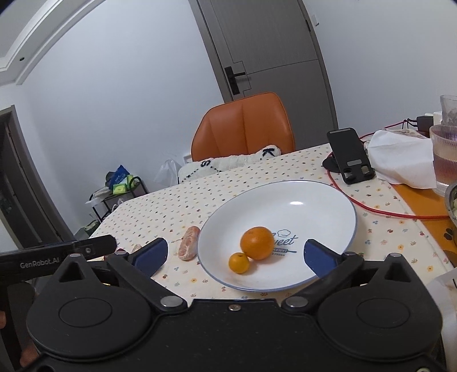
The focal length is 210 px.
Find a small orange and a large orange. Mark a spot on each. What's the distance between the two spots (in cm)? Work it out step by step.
Small orange: at (238, 262), depth ≈ 23.6 cm
Large orange: at (257, 242), depth ≈ 23.5 cm
Offset across the image ≈ 3.1 cm
Depth offset = 23.6 - 23.5 = 0.1 cm
Distance = sqrt(offset across the image^2 + depth offset^2) = sqrt(3.1^2 + 0.1^2) = 3.1 cm
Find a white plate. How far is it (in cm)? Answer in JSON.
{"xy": [328, 200], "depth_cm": 27.5}
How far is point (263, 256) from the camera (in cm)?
23.9
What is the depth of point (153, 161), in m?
1.865
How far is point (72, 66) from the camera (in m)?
1.400
